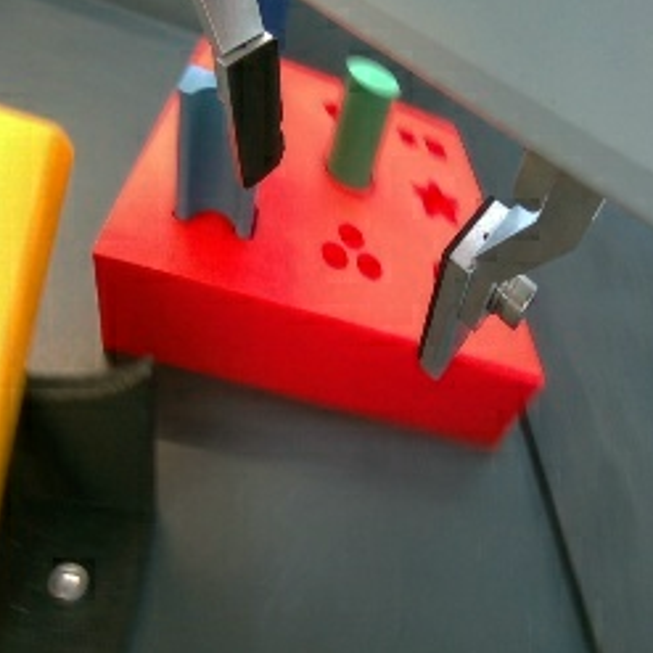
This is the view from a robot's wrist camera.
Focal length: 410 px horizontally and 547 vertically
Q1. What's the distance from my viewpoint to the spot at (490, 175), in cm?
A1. 39.2 cm.

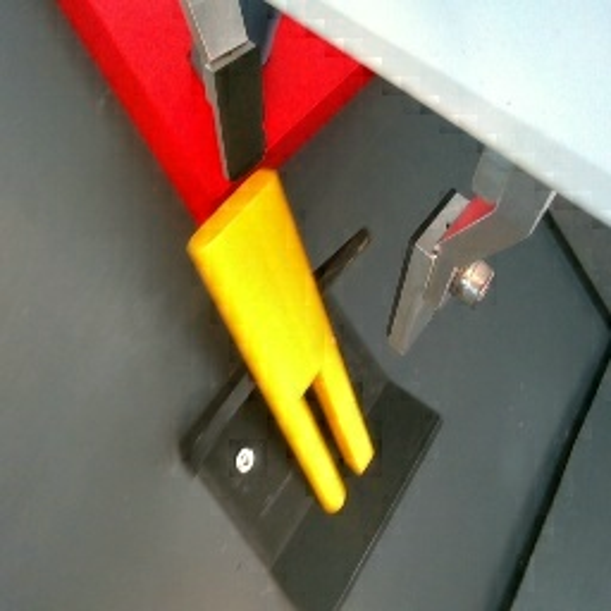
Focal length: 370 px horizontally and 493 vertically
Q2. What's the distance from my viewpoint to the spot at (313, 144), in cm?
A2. 27.2 cm.

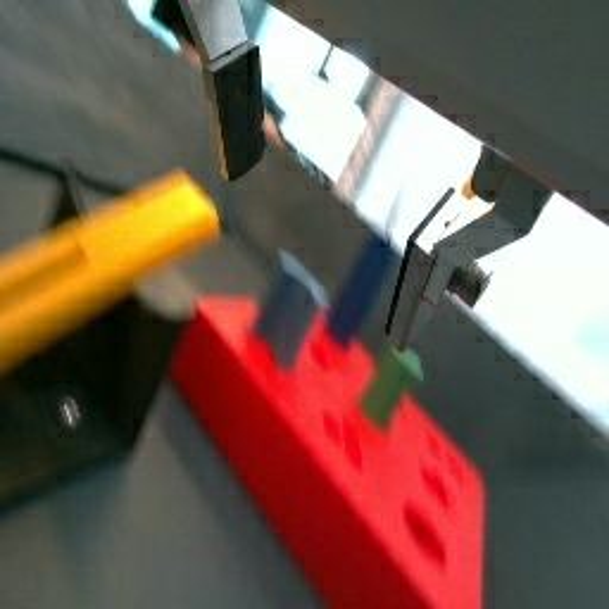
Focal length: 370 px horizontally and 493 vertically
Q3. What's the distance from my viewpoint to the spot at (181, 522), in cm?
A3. 19.9 cm.

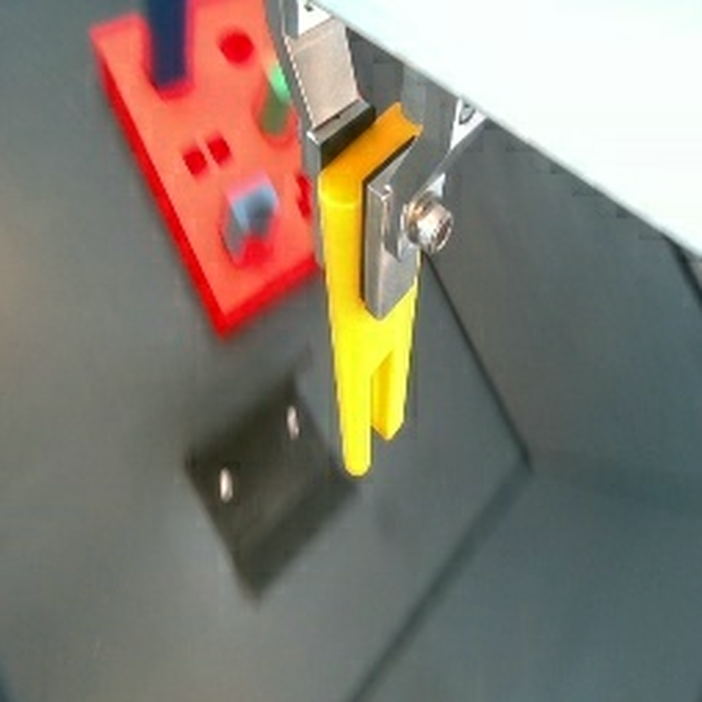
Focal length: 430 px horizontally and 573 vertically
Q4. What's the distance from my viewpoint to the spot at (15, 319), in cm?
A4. 35.5 cm.

